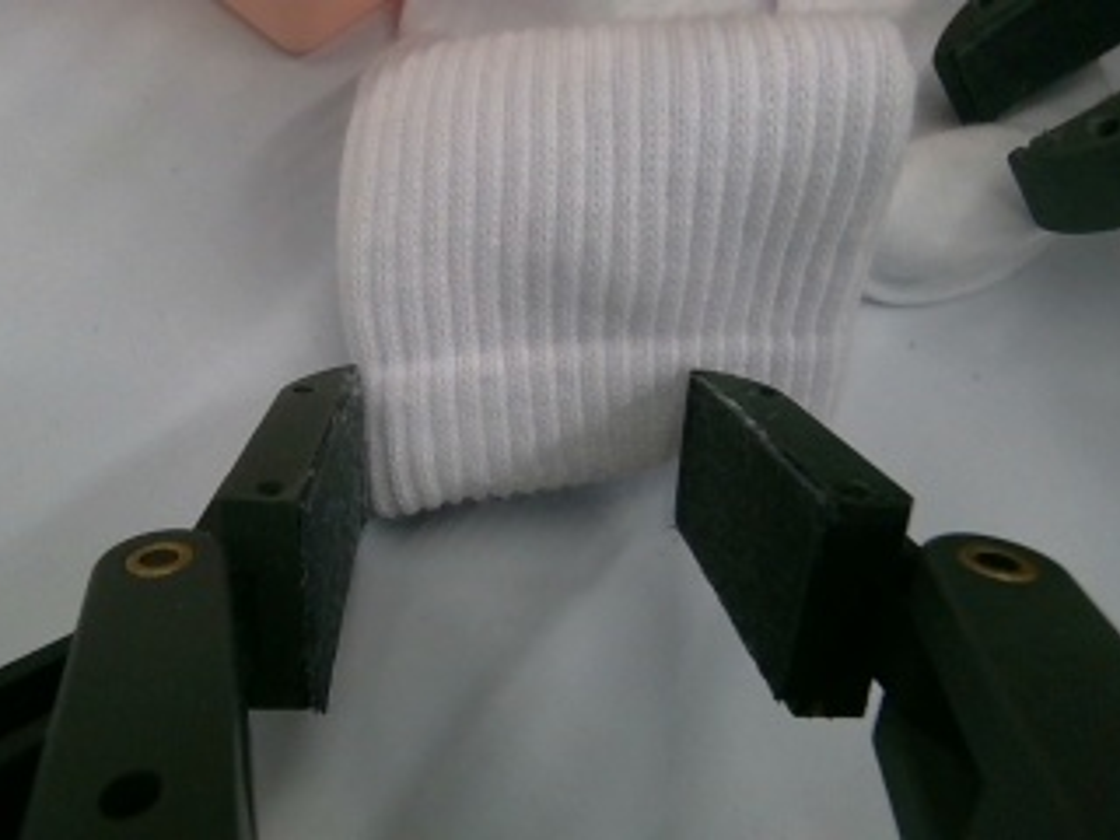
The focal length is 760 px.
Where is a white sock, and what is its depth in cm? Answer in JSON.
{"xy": [621, 180], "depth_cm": 8.6}
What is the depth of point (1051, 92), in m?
0.151
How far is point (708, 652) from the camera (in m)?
0.111
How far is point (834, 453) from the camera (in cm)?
7.3
